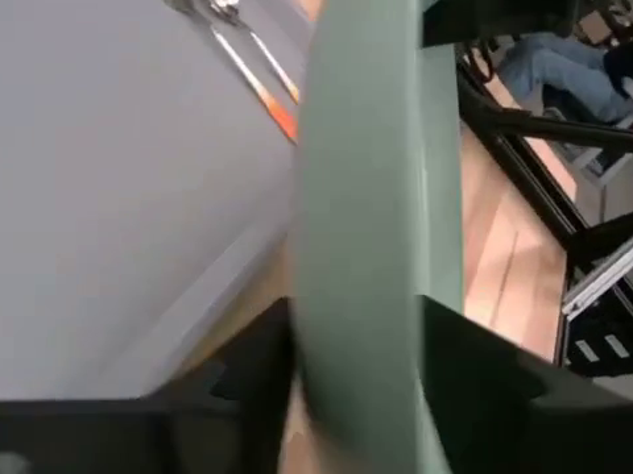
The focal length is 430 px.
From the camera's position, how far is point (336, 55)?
0.083 m

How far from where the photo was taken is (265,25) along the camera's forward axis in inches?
14.49

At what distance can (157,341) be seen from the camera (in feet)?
0.716

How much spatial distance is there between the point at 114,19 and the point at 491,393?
32.4cm

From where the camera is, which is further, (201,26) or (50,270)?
(201,26)

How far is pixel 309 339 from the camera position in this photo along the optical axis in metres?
0.088

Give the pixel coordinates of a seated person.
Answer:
(572, 73)

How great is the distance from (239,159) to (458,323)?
0.246m

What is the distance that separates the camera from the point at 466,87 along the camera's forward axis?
0.537 metres

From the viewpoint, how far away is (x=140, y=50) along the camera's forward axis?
0.290 metres

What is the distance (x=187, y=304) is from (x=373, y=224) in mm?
183

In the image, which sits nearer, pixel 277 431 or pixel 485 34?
pixel 277 431

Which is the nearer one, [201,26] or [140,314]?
[140,314]

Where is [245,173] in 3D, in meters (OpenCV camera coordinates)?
(-0.050, -0.045, 0.305)

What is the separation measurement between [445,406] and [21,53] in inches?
11.24

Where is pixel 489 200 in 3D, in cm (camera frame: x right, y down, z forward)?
(20.9, -4.3, 51.6)

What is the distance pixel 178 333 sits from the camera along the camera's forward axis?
8.64 inches

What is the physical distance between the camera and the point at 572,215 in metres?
0.609
